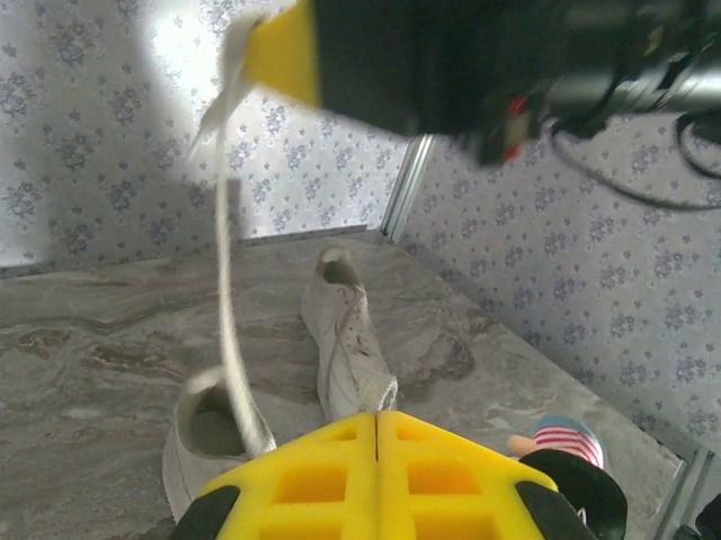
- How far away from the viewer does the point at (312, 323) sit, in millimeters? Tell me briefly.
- Looking through the camera, the point at (312, 323) is about 639 mm away.
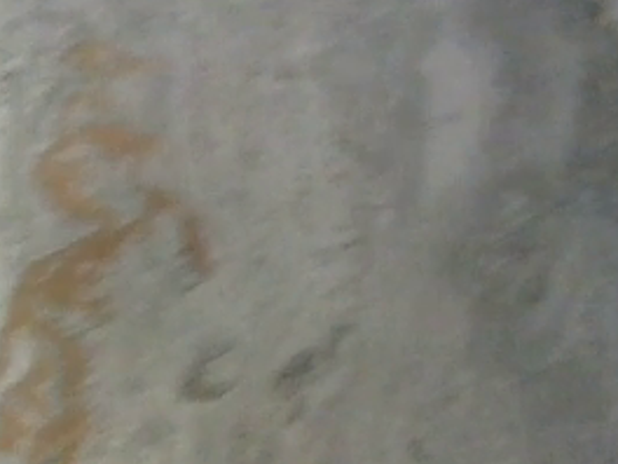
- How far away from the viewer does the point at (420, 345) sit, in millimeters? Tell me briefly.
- Looking through the camera, the point at (420, 345) is about 99 mm away.
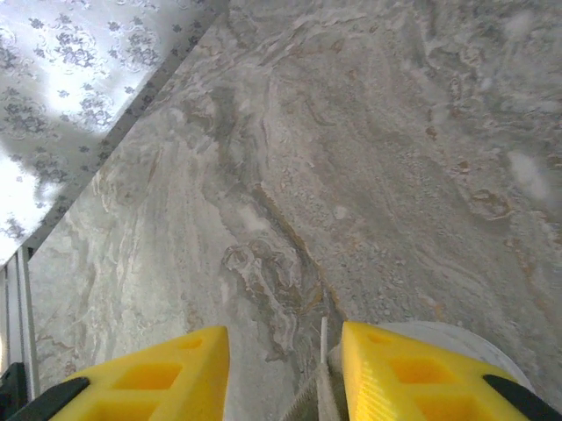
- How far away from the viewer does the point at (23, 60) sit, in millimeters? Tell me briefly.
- Looking through the camera, the point at (23, 60) is about 429 mm away.
